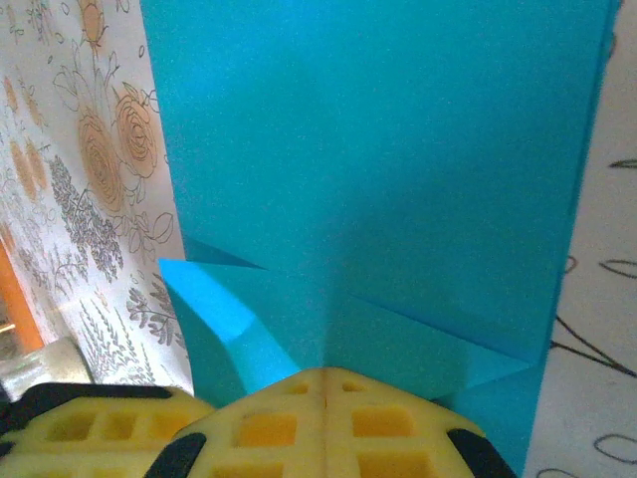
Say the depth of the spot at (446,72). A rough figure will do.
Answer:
about 5 cm
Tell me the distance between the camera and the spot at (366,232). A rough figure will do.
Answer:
about 7 cm
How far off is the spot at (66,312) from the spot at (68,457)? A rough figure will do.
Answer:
about 25 cm
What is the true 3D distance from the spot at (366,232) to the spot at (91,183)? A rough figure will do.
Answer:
about 15 cm
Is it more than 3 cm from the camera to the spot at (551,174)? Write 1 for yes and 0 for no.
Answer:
1
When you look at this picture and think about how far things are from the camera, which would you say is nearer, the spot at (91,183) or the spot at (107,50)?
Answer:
the spot at (107,50)
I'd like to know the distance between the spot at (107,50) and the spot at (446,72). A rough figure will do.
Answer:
about 11 cm
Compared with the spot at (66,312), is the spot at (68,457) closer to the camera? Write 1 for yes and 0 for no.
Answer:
1
